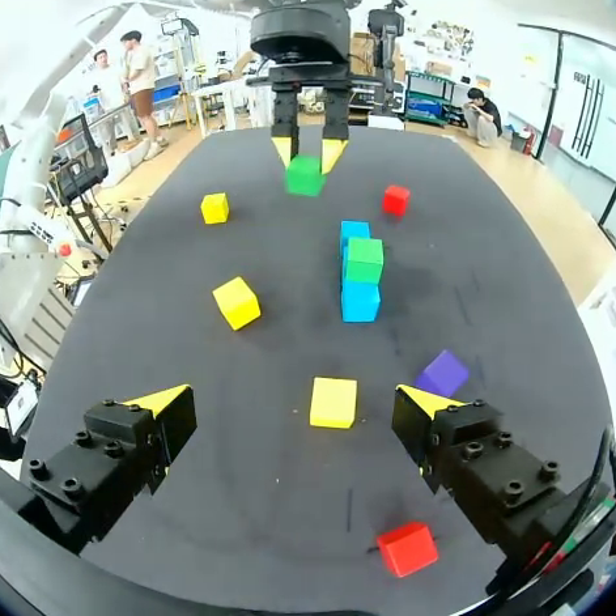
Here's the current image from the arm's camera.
To pick up the yellow cube located at column 236, row 298, how wide is it across? A rough figure will do. Don't use digits.
Three centimetres
What's the straight distance from the red cube located at column 395, row 200 over to the green cube located at column 364, row 263? A rough figure will do. Don't use digits.
Eighteen centimetres
Grasp planning: width of the green cube located at column 364, row 263? A rough figure will do. Don't use digits.
Three centimetres
What's the as-the-crow-flies distance from the purple cube located at column 445, row 374 to the yellow cube located at column 236, row 298? A rough figure will do. Don't use digits.
Eighteen centimetres
